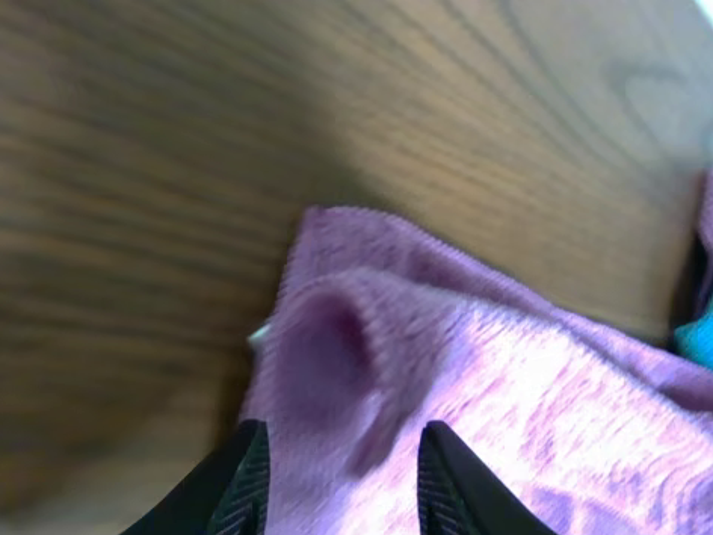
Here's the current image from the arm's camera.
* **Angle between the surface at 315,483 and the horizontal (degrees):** 5
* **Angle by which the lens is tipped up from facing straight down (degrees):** 40
